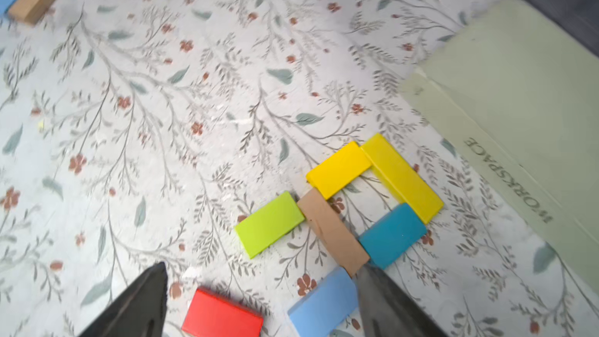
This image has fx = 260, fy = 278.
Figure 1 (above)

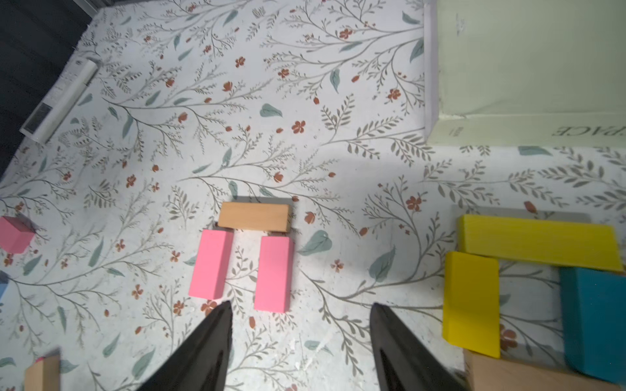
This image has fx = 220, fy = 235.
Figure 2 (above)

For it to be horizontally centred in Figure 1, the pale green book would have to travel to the left.
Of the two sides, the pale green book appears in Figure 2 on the right.
